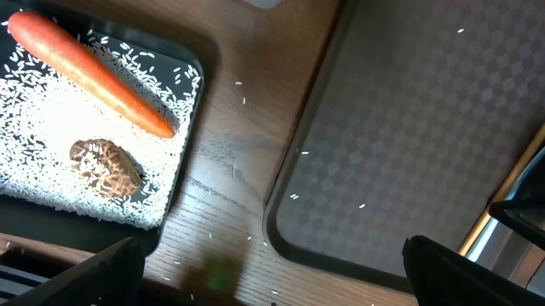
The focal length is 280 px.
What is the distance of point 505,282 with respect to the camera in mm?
63

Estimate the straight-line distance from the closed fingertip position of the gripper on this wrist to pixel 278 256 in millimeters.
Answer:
209

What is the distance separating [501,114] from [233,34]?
0.286m

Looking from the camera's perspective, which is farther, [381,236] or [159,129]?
[381,236]

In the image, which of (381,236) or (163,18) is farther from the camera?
(381,236)

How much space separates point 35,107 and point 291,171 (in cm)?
23.5

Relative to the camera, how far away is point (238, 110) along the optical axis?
0.260 m

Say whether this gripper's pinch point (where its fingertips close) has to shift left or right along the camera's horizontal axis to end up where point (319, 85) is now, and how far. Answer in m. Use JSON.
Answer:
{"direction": "right", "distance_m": 0.044}

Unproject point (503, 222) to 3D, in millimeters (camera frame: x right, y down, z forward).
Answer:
(238, 72, 284)

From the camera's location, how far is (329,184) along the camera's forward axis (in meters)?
0.284

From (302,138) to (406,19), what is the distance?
148 millimetres

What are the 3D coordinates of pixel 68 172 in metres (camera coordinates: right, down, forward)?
(-0.189, 0.018, 0.251)

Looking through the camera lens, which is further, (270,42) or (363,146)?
(363,146)

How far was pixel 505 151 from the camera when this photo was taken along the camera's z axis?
29.8cm

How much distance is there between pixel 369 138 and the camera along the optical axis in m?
0.278

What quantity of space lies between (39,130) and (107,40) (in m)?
0.101

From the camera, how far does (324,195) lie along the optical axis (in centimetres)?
28.7

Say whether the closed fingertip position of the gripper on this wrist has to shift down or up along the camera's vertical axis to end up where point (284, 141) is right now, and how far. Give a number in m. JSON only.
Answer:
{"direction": "up", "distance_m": 0.045}

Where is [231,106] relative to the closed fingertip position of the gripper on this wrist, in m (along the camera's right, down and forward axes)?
(-0.040, -0.077, 0.163)

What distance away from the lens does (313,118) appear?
0.268 metres

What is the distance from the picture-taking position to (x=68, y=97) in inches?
9.38

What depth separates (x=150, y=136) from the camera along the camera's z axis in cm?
25.2

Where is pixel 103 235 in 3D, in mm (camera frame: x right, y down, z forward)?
(-160, 76, 256)

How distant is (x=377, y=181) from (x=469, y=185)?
108 millimetres

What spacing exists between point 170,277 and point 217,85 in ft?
0.672
